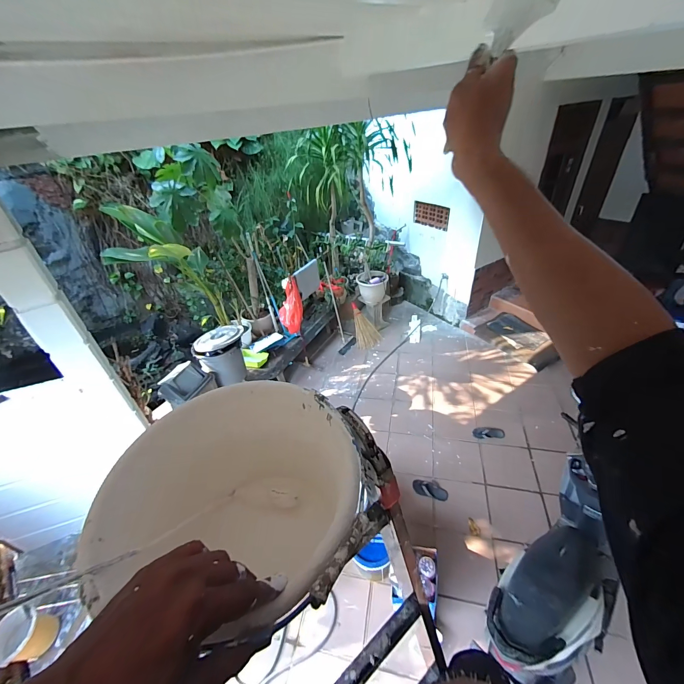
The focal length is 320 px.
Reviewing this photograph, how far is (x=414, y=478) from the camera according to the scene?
8.008 feet

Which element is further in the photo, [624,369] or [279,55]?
[279,55]

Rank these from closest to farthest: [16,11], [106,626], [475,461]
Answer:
[106,626] → [16,11] → [475,461]

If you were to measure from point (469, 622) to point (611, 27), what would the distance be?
2.515 metres

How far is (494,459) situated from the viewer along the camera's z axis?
2439mm

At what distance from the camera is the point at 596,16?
103.6 cm

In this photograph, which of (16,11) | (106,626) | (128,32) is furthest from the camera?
(128,32)

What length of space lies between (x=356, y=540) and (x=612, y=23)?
63.79 inches

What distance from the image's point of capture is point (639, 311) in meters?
0.246

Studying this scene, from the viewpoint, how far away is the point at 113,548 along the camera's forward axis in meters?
0.347

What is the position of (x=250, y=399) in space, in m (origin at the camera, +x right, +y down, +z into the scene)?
(-0.141, 0.088, 0.491)

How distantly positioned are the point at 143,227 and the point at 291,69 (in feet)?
5.058

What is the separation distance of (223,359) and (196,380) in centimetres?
25.2

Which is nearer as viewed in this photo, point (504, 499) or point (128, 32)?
point (128, 32)

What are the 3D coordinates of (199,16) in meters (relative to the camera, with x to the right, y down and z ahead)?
(-0.782, -1.787, 1.753)

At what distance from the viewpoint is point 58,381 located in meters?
1.899

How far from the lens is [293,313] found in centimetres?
294.0

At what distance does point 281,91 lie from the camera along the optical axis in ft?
7.353

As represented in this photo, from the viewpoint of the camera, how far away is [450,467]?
2456mm

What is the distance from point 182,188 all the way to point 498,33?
2592mm

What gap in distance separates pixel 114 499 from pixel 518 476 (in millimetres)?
2567

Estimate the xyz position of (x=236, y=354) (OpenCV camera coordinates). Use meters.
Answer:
(-0.877, 0.108, 2.659)
